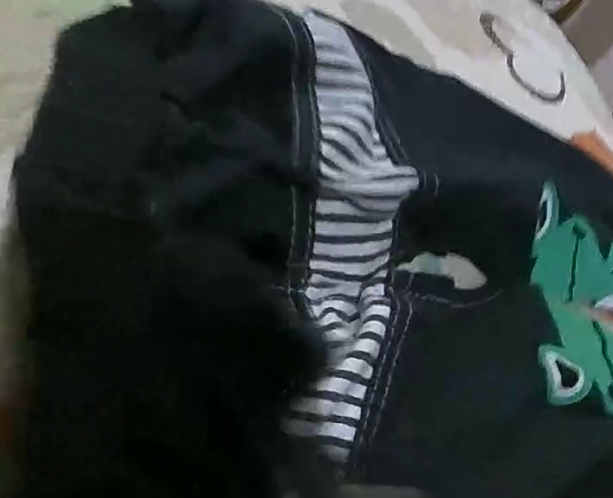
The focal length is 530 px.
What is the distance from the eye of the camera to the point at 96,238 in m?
0.113

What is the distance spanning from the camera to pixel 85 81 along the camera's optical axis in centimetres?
13.9

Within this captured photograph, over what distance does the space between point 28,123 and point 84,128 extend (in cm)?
3.3

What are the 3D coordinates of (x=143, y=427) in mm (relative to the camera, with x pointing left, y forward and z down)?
(32, 99, 36)

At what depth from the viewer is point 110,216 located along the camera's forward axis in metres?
0.116

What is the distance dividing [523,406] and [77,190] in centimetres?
16.4

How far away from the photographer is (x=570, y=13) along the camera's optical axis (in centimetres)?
279.2

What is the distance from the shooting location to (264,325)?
0.373 ft

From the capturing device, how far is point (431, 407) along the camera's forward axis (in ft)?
0.526

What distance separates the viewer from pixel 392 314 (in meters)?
0.171

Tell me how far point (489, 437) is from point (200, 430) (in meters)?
0.109

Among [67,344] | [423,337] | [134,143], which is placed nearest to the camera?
[67,344]

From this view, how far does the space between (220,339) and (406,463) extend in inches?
2.97

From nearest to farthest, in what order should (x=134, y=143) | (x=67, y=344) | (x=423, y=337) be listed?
(x=67, y=344)
(x=134, y=143)
(x=423, y=337)

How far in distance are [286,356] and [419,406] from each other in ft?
0.214

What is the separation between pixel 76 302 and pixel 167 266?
0.071 feet

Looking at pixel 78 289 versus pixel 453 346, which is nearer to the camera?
pixel 78 289

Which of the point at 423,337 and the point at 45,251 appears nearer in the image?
the point at 45,251

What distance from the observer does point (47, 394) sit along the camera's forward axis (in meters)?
0.098

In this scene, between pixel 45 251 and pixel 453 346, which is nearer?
pixel 45 251

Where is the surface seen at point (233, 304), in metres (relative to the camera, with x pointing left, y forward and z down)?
(0.015, 0.112, 0.012)

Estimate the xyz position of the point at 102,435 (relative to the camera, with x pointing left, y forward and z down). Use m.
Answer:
(0.040, 0.097, 0.038)

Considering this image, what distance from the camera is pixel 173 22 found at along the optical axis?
0.157 metres
